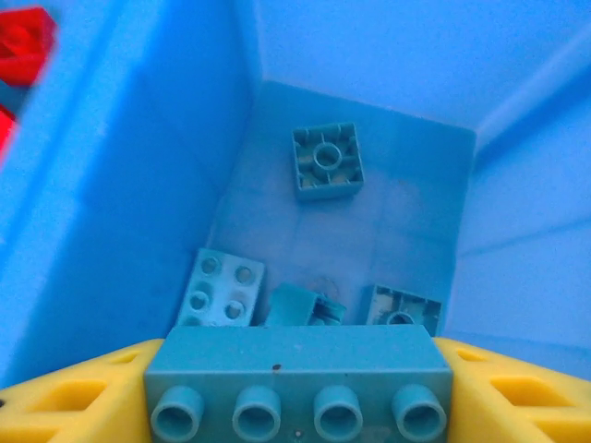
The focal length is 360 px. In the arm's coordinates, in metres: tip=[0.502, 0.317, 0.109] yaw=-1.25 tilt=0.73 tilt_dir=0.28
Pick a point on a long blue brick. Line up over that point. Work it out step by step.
Long blue brick: pixel (297, 369)
Spot straight below the gripper: (297, 359)
Offset right in the picture ≈ -0.001 m
Offset up in the picture ≈ 0.000 m
Picture right, in the arm's axes = (cos(yaw), sin(yaw)) = (cos(-1.25), sin(-1.25)) = (0.315, -0.949)
Picture up, in the arm's axes = (-sin(yaw), cos(yaw)) = (0.949, 0.315)
Move = offset right * picture right + offset up * picture up = -0.001 * (0.315, -0.949) + 0.000 * (0.949, 0.315) = (0.000, 0.001) m
Target = tip + move = (0.502, 0.317) + (0.000, 0.001) = (0.502, 0.318) m
Length of the move = sqrt(0.000^2 + 0.001^2) = 0.001 m
Lined up already (within 0.02 m)? 0.001 < 0.02, so yes
